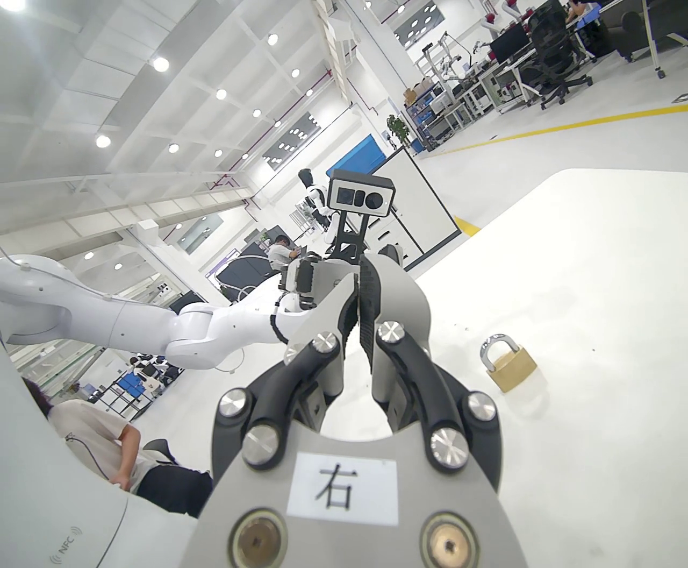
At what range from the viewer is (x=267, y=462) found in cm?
6.2

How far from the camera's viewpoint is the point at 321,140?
245.11 inches

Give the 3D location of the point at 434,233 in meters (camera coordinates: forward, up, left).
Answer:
(2.235, 0.303, -0.827)

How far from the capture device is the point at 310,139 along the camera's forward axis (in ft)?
20.501

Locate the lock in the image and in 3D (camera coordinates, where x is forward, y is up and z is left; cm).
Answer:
[508,364], at (24.6, -9.6, -16.7)

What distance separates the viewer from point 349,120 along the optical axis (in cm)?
626.7

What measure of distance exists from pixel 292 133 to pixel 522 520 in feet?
23.240

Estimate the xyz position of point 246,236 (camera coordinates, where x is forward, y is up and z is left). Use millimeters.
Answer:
(6731, 824, 2410)

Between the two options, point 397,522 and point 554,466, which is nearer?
point 397,522

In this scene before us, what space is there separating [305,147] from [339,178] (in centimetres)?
666.9

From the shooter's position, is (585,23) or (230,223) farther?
(230,223)

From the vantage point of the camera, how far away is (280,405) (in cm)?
7.5

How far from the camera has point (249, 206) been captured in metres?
6.796

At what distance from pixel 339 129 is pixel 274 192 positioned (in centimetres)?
220.6

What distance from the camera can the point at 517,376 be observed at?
0.816 ft

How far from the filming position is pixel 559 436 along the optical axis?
19.2cm

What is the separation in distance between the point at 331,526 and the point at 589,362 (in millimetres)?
284

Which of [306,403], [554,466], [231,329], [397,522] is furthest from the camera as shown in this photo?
[231,329]
